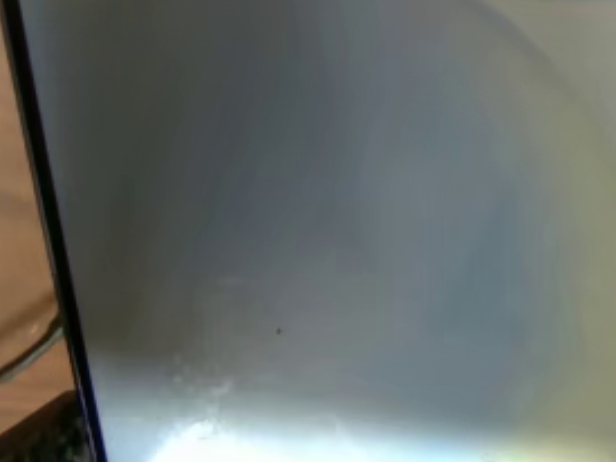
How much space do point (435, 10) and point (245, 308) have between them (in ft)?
0.126

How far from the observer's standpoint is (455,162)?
0.071 meters

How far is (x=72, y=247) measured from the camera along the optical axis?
0.082m

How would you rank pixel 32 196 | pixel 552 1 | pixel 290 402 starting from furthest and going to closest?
pixel 32 196
pixel 290 402
pixel 552 1

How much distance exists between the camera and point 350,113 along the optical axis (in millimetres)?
70

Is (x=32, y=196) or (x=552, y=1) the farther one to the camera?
(x=32, y=196)

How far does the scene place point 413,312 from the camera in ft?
0.263

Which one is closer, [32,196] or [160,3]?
[160,3]

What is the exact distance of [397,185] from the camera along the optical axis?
0.240 feet

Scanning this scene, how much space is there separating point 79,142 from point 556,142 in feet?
0.155

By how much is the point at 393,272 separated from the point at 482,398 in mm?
20

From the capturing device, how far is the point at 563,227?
7.3cm

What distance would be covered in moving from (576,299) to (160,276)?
4.5cm

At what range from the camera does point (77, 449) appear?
0.293 feet

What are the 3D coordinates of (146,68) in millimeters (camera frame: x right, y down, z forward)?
(-15, -16, 71)

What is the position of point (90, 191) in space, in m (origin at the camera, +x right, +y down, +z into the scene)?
(-0.022, -0.004, 0.078)

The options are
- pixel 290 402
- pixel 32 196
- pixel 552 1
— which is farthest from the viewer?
pixel 32 196

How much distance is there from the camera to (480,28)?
6.5 cm

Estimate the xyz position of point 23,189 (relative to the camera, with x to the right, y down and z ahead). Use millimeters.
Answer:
(-79, -12, 216)

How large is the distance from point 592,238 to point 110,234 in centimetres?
5.0

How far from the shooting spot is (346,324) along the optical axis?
8.2cm

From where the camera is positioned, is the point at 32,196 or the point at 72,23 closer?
the point at 72,23
